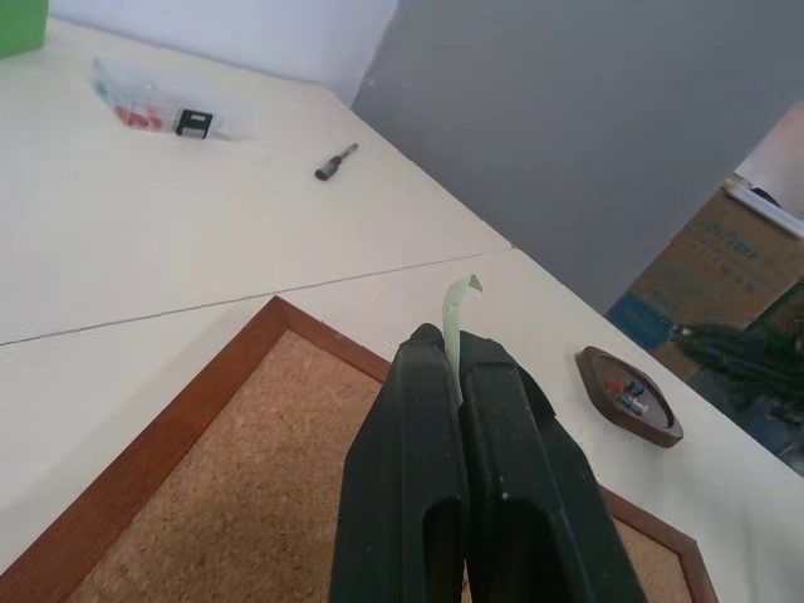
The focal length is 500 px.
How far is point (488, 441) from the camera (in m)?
0.06
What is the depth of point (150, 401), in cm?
20.5
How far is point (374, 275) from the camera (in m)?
0.39
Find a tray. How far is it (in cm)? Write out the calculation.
Pixel: (601, 378)
Edge pixels: (577, 364), (682, 434)
Apparent span = √((682 − 577)² + (434 − 364)²) = 126 px
Real span ≈ 10.3 cm
Distance = focal length × real span / apparent span = 500 × 10.3 / 126 = 40.9 cm
